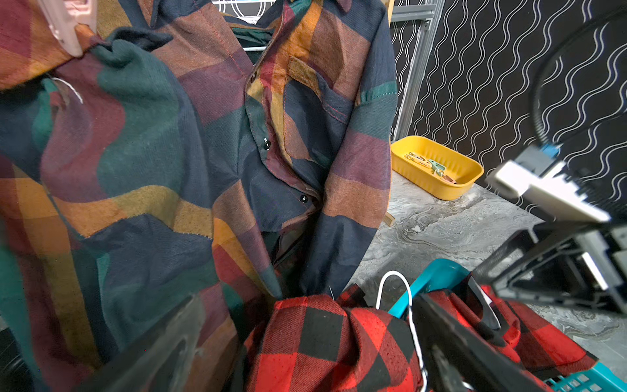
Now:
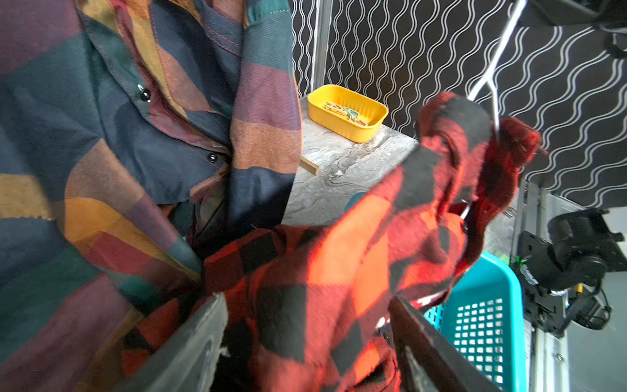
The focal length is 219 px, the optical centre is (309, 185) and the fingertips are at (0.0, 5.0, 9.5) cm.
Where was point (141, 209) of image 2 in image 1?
[250, 235]
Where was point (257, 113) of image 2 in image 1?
[353, 171]
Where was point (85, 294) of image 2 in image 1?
[206, 294]
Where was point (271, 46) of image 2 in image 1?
[376, 120]
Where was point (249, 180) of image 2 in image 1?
[333, 226]
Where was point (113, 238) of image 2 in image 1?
[224, 251]
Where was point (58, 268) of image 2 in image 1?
[202, 272]
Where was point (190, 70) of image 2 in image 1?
[301, 129]
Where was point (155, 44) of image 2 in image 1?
[282, 110]
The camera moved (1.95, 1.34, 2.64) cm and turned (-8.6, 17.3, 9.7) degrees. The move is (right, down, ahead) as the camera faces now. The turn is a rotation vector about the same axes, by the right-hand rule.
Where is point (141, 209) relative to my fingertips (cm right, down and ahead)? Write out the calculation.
Match in image 1: (250, 235)
Lens distortion: small
Without the rotation = (250, 235) rotated by (8.6, -17.3, -9.7) degrees = (181, 222)
Parallax in x = 181 − 141 = 40 px
Pixels from centre = 181 − 309 = -128 px
Depth = (focal length × move right − pixels from centre × move ahead) ÷ parallax = (219 × 1.95 − (-128) × 2.64) ÷ 40 = (427.05 − (-337.92)) ÷ 40 = 764.97 ÷ 40 = 19.1 cm
Right of the camera = (x − centre x) × depth ÷ focal length = (141 − 309) × 19.1 ÷ 219 = -14.7 cm
Down from the camera = (y − centre y) × depth ÷ focal length = (209 − 185) × 19.1 ÷ 219 = 2.1 cm
Offset = (right, down, depth) − fingertips = (-14.7, 2.1, 19.1) − (0.0, 5.0, 9.5) = (-14.7, -2.9, 9.6) cm
Is that point where the fingertips would close? no
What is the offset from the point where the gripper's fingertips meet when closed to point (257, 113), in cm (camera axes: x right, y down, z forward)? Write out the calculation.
Match in image 1: (353, 171)
Lens distortion: small
Without the rotation = (353, 171) rotated by (8.6, -17.3, -9.7) degrees = (281, 136)
Parallax in x = 281 − 257 = 24 px
Pixels from centre = 281 − 309 = -28 px
Depth = (focal length × move right − pixels from centre × move ahead) ÷ parallax = (219 × 1.95 − (-28) × 2.64) ÷ 24 = (427.05 − (-73.92)) ÷ 24 = 500.97 ÷ 24 = 20.9 cm
Right of the camera ≈ -5.0 cm
Down from the camera ≈ -6.4 cm
Offset = (right, down, depth) − fingertips = (-5.0, -6.4, 20.9) − (0.0, 5.0, 9.5) = (-5.0, -11.4, 11.4) cm
Is that point where the fingertips would close? no
